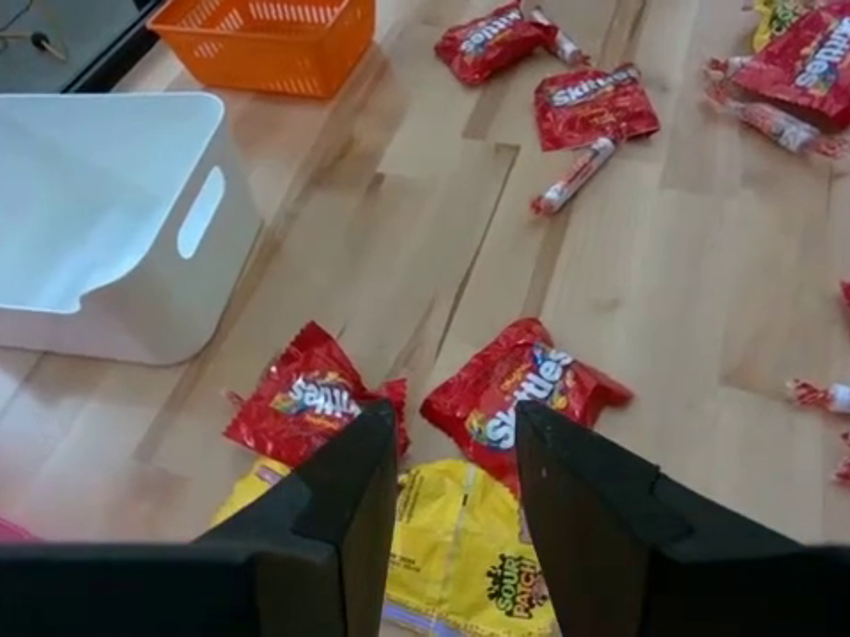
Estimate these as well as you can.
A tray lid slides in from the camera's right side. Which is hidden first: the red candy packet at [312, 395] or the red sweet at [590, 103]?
the red sweet
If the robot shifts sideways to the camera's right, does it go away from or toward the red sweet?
toward
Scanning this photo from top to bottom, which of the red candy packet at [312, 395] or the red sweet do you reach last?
the red candy packet
